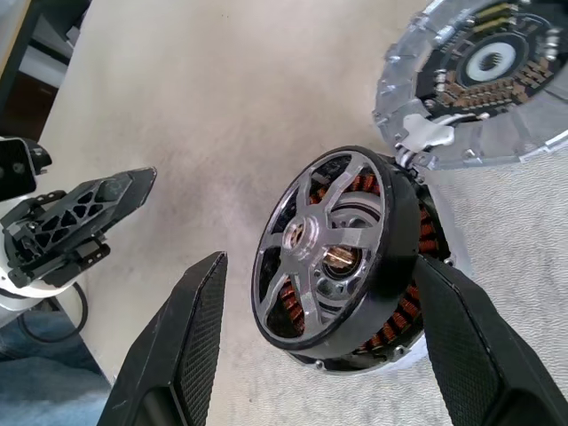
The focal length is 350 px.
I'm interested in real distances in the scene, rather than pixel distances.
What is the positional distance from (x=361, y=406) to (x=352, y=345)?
0.066m

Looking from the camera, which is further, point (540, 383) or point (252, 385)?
point (252, 385)

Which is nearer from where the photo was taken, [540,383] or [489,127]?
[540,383]

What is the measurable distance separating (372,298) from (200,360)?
0.051m

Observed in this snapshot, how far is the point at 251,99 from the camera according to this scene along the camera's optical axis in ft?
0.853

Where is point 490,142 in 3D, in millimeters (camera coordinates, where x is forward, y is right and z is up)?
(106, 65, 22)

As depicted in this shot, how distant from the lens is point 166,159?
31.3 cm

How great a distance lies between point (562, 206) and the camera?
4.86 inches

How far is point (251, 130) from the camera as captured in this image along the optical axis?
252 millimetres

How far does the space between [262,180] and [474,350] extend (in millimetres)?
178

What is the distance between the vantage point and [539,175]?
127 millimetres

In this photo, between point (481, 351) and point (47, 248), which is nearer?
point (481, 351)

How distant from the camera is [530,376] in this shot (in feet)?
0.203

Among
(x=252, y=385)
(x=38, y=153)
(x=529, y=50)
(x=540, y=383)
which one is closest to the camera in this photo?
(x=540, y=383)

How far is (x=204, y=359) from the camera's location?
0.078 m

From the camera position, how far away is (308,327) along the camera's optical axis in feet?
0.364

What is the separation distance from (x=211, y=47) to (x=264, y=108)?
0.365 ft

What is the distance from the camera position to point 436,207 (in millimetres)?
119

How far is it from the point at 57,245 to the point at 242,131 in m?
0.142

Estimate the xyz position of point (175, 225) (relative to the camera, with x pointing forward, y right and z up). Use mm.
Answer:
(278, -82, -10)

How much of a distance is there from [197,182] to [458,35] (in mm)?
205

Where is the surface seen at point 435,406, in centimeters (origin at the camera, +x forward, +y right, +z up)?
(13.3, 6.0, -7.4)

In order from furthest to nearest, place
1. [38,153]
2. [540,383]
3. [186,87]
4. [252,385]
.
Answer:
[186,87], [38,153], [252,385], [540,383]
